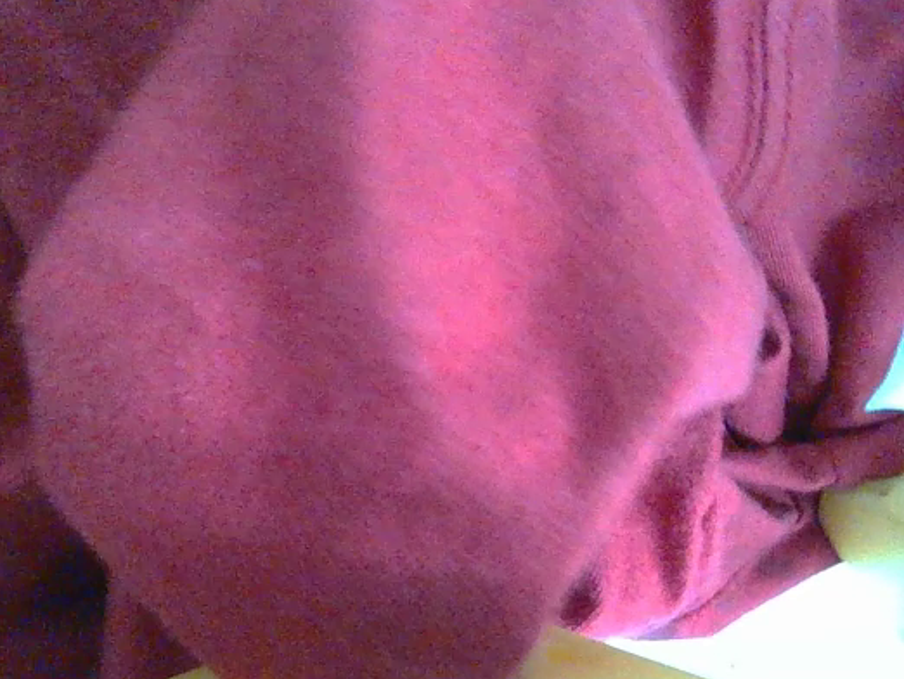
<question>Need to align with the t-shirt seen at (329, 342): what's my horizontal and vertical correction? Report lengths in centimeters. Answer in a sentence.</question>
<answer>Move the gripper 1.1cm to the left and 4.6cm up.</answer>
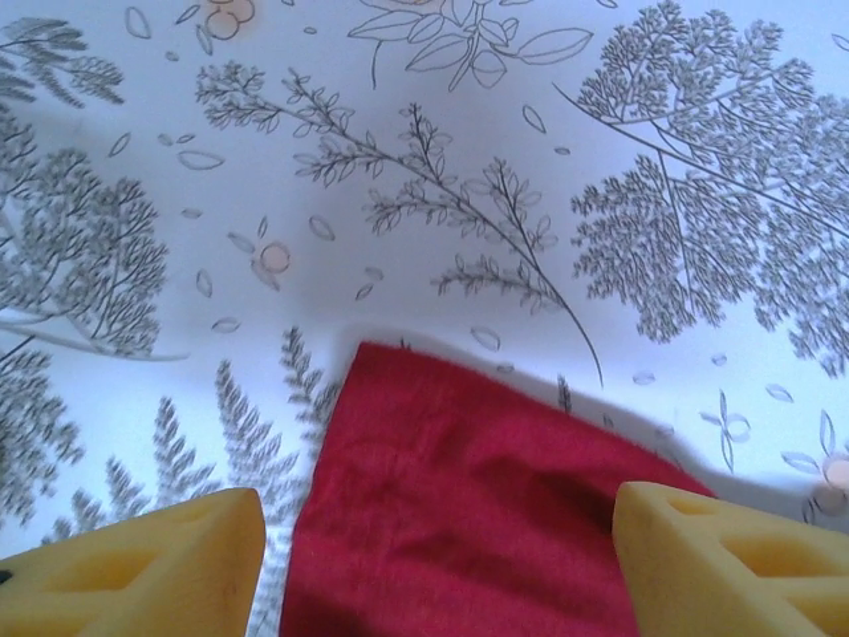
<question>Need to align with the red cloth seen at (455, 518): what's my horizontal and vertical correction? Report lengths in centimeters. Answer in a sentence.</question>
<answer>Move the gripper 0.5cm to the right and 3.1cm down.</answer>
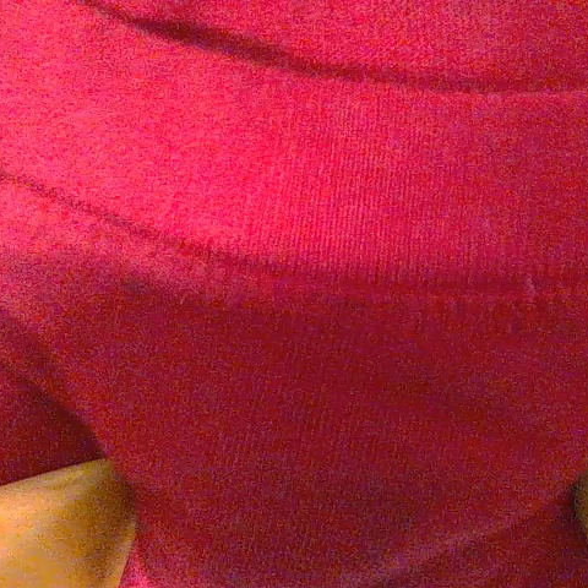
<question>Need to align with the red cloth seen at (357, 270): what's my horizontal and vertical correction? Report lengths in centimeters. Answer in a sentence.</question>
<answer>Move the gripper 0.1cm to the left and 4.6cm up.</answer>
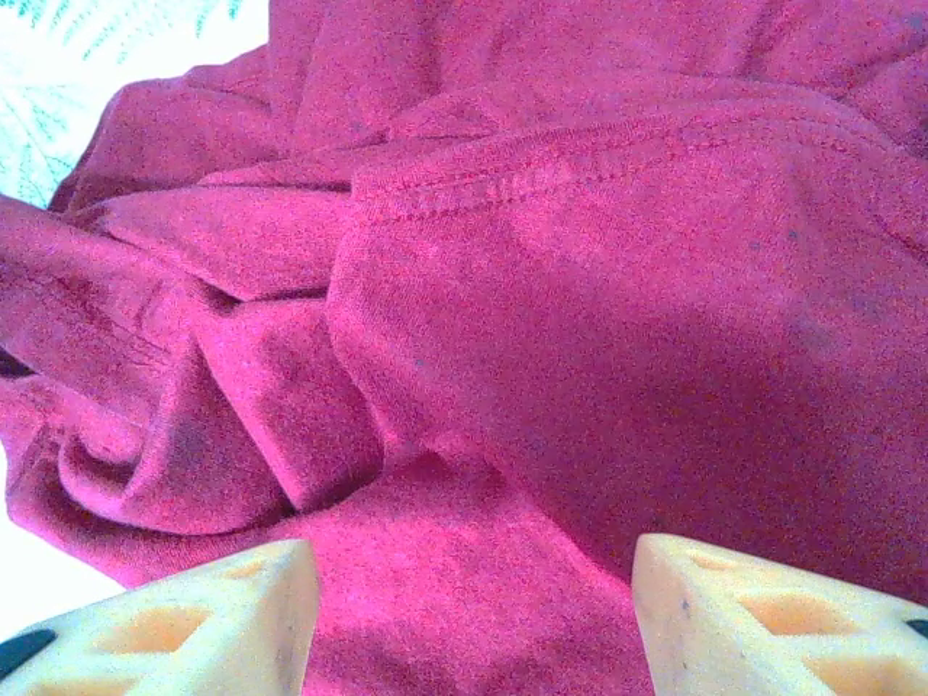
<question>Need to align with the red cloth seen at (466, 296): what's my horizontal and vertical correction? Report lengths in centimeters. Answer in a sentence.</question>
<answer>Move the gripper 0.1cm to the left and 2.4cm up.</answer>
